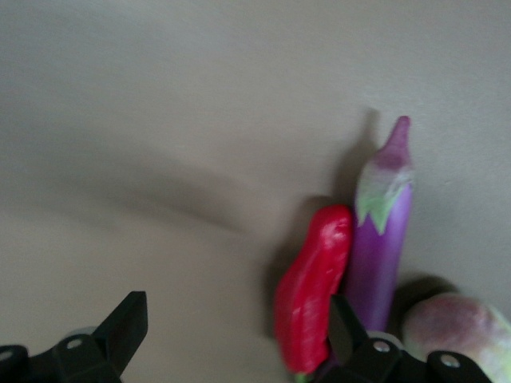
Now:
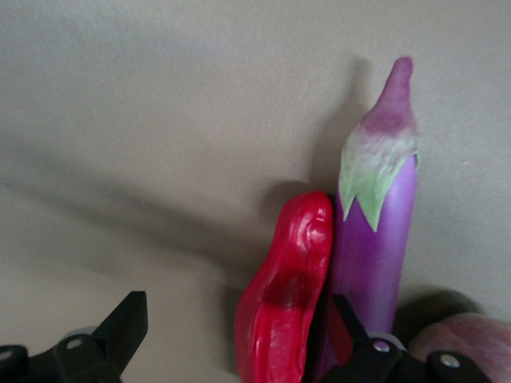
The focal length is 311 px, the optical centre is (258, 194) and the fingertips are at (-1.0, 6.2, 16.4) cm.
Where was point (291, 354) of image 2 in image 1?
[320, 319]
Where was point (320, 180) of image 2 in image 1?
[342, 195]
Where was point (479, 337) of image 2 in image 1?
[453, 309]
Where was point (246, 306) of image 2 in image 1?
[285, 287]
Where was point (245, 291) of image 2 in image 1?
[284, 275]
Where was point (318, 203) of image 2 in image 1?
[340, 214]
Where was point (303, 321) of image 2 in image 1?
[328, 296]
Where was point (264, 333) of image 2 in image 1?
[300, 305]
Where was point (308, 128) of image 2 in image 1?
[333, 158]
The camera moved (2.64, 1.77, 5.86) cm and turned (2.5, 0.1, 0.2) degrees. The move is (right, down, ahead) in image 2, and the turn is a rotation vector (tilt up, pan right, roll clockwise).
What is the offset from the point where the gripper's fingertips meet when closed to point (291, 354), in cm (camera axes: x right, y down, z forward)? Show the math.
Match in image 1: (320, 319)
Lens distortion: small
Without the rotation = (320, 319) rotated by (-2.5, -0.1, -0.2) degrees = (321, 335)
Shift in x = 321 - 291 = 30 px
Pixels from centre = 321 - 258 = 63 px
Depth = (focal length * move right - pixels from centre * move ahead) / shift = (311 * 2.64 - 63 * 5.86) / 30 = (821.04 - 369.18) / 30 = 451.86 / 30 = 15.1 cm
Right of the camera = (x - centre x) * depth / focal length = (291 - 258) * 15.1 / 311 = 1.6 cm
Down from the camera = (y - centre y) * depth / focal length = (354 - 194) * 15.1 / 311 = 7.8 cm
Offset = (right, down, depth) - fingertips = (1.6, 7.8, 15.1) - (-1.0, 6.2, 16.4) = (2.6, 1.6, -1.3) cm
Between the fingers? maybe
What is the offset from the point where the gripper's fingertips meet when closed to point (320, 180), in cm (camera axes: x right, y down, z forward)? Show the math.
Match in image 1: (342, 195)
Lens distortion: small
Without the rotation = (342, 195) rotated by (-2.5, -0.1, -0.2) degrees = (342, 208)
Shift in y = 208 - 180 = 28 px
Pixels from centre = 208 - 194 = 14 px
Depth = (focal length * move down - pixels from centre * move ahead) / shift = (311 * 1.77 - 14 * 5.86) / 28 = (550.47 - 82.04) / 28 = 468.43 / 28 = 16.7 cm
Right of the camera = (x - centre x) * depth / focal length = (320 - 258) * 16.7 / 311 = 3.3 cm
Down from the camera = (y - centre y) * depth / focal length = (180 - 194) * 16.7 / 311 = -0.8 cm
Offset = (right, down, depth) - fingertips = (3.3, -0.8, 16.7) - (-1.0, 6.2, 16.4) = (4.3, -7.0, 0.3) cm
Between the fingers? no
